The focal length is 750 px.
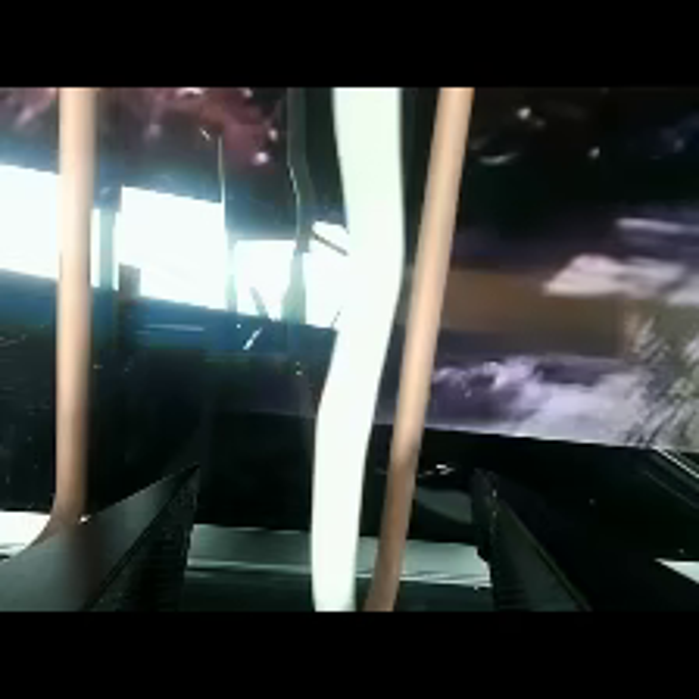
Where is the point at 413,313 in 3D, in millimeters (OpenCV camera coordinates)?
(22, -12, 187)

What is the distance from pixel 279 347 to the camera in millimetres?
193

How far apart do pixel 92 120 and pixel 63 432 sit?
69mm

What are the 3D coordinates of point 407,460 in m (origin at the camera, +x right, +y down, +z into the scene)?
(0.021, 0.025, 0.193)

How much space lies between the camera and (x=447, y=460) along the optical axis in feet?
0.673

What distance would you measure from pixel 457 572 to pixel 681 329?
0.091 meters

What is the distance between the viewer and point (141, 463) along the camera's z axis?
0.199 metres

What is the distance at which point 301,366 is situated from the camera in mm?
195

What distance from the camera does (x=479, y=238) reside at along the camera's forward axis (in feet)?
0.620

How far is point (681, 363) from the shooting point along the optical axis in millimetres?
202

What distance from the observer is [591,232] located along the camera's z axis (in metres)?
0.191

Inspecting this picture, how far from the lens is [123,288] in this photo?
0.186m

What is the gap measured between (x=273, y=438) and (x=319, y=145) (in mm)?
76

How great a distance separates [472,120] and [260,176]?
53 mm

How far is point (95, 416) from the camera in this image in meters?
0.195

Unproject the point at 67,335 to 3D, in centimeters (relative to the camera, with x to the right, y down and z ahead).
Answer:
(-5.7, -0.6, 16.4)

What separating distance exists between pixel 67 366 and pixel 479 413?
0.106m
